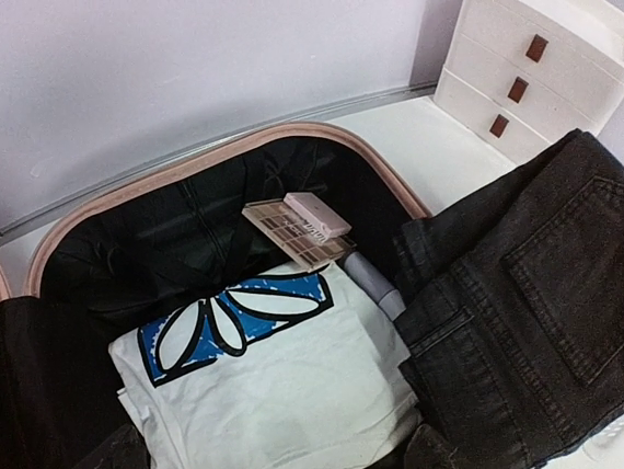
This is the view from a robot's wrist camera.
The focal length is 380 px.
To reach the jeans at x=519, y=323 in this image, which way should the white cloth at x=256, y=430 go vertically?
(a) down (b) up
b
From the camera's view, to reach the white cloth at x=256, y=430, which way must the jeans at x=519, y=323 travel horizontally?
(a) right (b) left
b
